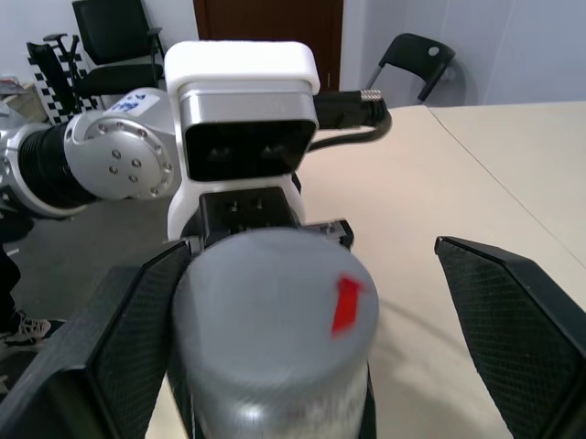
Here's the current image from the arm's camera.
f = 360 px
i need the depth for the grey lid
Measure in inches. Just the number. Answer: 3.0
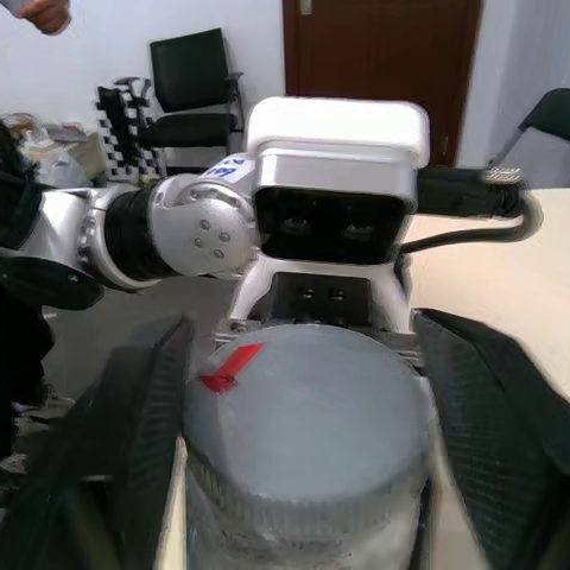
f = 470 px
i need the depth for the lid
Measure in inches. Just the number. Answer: 3.2
